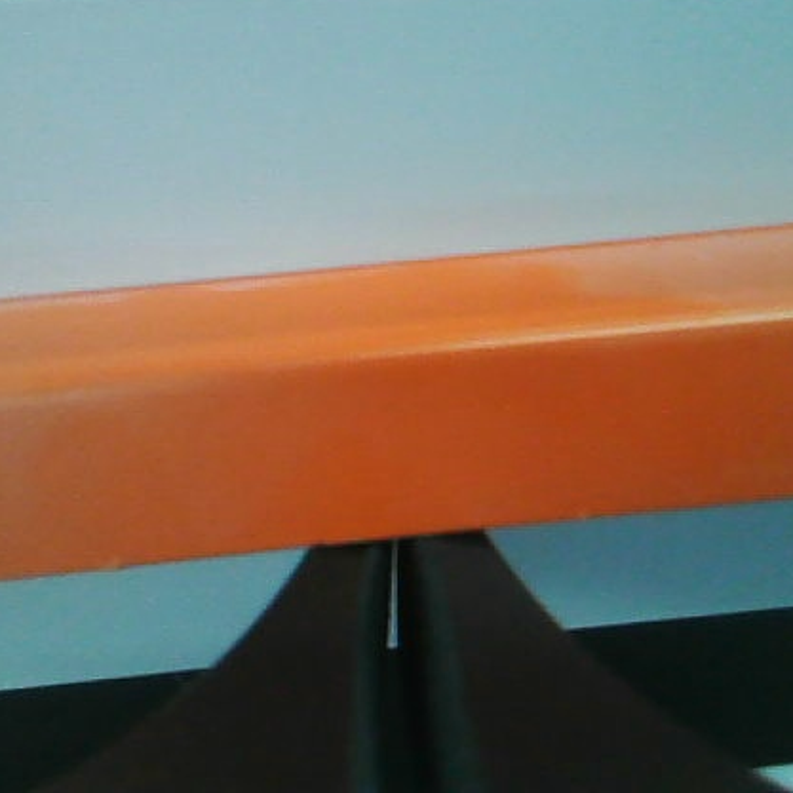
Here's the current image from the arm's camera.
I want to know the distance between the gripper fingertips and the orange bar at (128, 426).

Around 42mm

